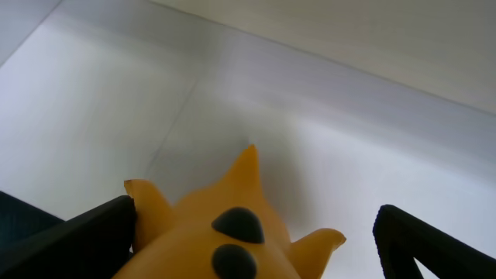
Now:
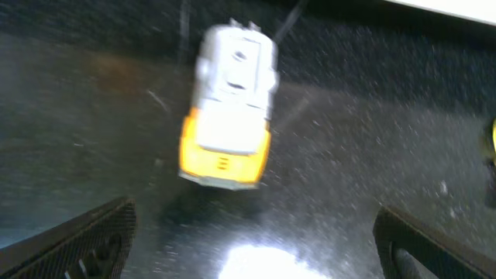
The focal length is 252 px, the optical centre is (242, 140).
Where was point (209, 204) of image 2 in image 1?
out of view
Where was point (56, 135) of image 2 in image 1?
out of view
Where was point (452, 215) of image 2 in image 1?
out of view
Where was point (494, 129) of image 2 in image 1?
out of view
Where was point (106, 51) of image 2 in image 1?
out of view
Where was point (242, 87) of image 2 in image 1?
out of view
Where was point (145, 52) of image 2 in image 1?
out of view
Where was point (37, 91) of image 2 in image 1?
out of view
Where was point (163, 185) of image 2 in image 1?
out of view
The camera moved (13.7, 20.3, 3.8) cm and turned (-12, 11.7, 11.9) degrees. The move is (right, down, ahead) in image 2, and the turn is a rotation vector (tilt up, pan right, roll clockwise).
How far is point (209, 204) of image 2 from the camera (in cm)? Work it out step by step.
Same point in image 1: out of view, so can't triangulate
Depth by eye ≈ 20.0 cm
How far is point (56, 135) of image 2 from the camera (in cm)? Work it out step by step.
Same point in image 1: out of view, so can't triangulate
Depth by eye ≈ 19.3 cm
